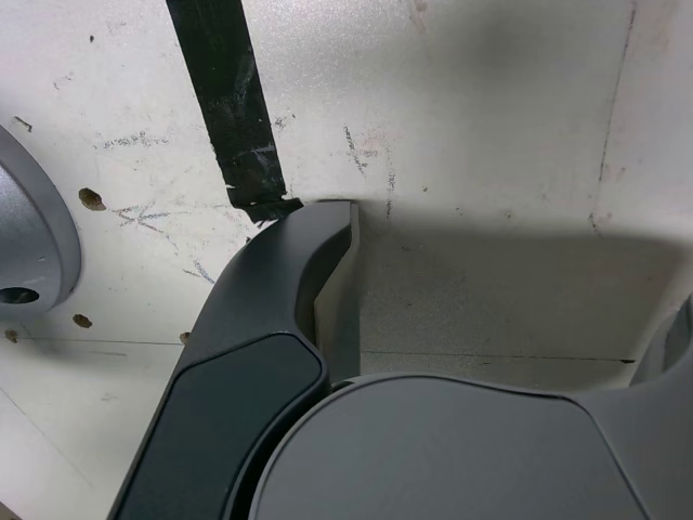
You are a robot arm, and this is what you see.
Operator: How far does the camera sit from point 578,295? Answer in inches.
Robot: 5.5
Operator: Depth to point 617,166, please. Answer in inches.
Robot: 4.5
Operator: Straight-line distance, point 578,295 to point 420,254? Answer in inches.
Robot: 2.1
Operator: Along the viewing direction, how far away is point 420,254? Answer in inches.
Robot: 5.5
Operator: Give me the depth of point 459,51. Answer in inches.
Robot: 4.1
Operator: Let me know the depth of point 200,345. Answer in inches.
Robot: 3.0
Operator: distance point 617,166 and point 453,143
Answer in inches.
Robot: 1.8
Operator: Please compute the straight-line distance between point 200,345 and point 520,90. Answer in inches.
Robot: 3.8
